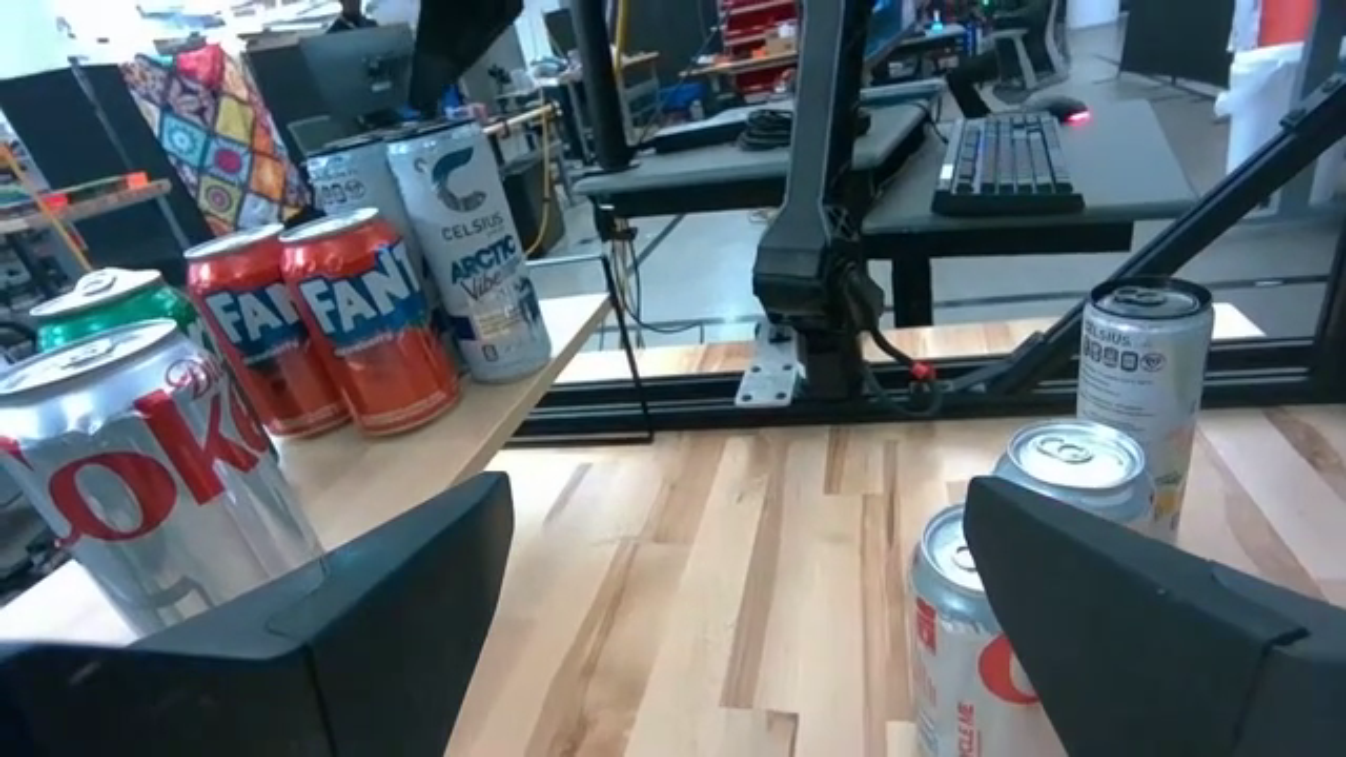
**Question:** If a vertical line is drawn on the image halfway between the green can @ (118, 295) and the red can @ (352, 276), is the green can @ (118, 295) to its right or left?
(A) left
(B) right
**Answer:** A

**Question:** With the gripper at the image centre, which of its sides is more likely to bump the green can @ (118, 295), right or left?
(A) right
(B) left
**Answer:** B

